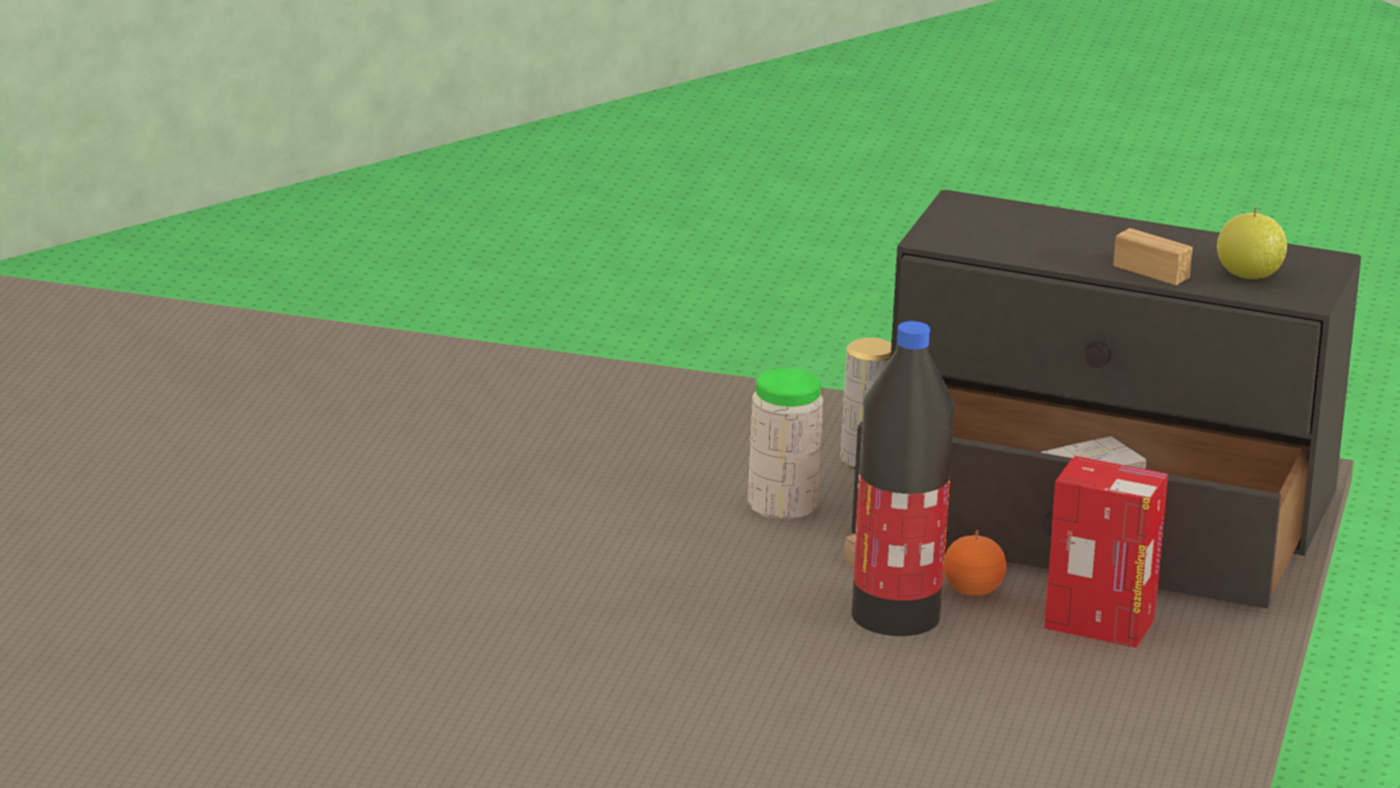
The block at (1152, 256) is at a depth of 4.40 m.
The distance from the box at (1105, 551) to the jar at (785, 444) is 0.39 m.
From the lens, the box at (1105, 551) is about 4.22 m away.
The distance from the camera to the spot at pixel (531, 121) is 7.17 m.
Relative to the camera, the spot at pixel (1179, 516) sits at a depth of 4.32 m.
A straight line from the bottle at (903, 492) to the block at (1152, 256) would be 0.41 m long.
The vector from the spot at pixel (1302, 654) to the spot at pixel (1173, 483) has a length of 0.21 m.
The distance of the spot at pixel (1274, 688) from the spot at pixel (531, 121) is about 3.18 m.
